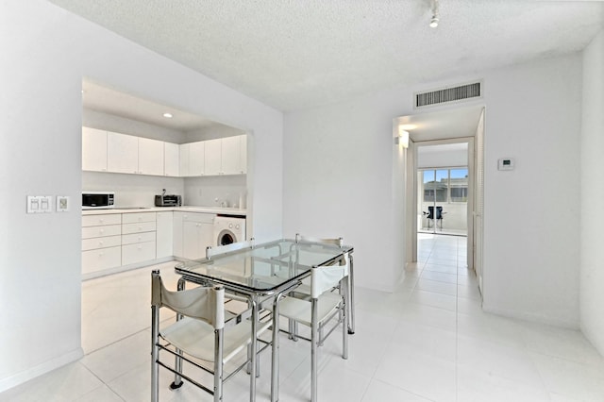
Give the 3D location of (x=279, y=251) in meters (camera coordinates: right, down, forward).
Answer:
(-0.20, 0.45, 2.37)

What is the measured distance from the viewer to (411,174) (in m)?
4.66

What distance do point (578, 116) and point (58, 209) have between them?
14.1 ft

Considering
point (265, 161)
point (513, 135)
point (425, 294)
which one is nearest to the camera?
point (513, 135)

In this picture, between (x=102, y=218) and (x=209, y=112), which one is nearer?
(x=209, y=112)

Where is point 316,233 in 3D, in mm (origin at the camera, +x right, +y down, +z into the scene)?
(214, 476, 3887)

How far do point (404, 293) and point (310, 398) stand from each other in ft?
6.85

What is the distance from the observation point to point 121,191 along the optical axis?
4598 millimetres

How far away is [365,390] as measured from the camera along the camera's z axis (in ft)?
5.39

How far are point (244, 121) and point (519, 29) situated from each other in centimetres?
282

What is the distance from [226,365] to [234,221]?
225 centimetres

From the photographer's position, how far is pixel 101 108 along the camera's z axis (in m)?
4.05

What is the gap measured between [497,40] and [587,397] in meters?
2.56

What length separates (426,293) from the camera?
128 inches

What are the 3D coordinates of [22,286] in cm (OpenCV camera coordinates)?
(-179, 55, 170)

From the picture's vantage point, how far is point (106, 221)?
148 inches

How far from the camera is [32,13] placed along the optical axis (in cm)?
172

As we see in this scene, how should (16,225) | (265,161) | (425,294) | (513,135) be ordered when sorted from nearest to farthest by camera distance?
(16,225) < (513,135) < (425,294) < (265,161)

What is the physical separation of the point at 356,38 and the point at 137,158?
4016mm

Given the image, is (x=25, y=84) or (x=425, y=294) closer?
(x=25, y=84)

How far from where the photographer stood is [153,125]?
496 centimetres

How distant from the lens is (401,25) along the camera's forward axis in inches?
79.0
